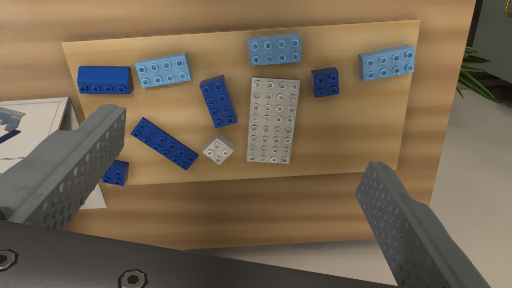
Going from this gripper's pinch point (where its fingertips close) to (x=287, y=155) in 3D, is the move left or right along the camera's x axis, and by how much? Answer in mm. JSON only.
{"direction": "right", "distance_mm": 50}

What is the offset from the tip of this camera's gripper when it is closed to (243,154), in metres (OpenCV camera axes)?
(-0.015, 0.011, 0.341)

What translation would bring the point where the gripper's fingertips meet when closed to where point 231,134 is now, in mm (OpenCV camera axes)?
(-32, -18, 325)

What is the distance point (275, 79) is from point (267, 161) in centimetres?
12.5

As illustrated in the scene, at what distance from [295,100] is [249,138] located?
8.5cm

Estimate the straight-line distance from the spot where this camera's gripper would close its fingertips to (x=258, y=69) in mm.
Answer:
300

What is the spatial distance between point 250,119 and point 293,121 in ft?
0.197

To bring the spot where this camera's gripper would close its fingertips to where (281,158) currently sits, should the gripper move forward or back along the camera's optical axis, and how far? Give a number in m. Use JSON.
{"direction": "forward", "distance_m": 0.338}

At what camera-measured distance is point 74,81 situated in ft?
1.439

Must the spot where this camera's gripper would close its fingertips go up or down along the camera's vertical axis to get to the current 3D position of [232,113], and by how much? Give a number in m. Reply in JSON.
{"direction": "up", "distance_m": 0.045}

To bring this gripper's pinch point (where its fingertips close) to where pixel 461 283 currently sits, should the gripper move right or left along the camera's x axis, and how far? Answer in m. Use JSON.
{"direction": "right", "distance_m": 0.061}

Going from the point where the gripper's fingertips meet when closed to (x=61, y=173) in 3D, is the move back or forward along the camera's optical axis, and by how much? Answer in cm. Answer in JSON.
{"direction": "back", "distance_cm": 5.8}

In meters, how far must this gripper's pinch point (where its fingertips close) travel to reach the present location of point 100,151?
0.062

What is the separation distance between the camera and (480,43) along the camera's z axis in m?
1.131

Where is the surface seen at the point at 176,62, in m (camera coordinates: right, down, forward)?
(-0.097, -0.100, 0.406)

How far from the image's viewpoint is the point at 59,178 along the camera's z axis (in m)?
0.092

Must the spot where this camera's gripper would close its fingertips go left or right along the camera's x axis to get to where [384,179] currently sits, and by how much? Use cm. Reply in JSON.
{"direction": "right", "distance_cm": 5.8}

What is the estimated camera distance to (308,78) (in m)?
0.441

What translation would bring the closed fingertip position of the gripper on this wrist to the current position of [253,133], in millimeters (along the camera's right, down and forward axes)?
(0, -19, 318)

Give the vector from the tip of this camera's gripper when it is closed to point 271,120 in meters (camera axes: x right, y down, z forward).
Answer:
(0.025, -0.037, 0.309)
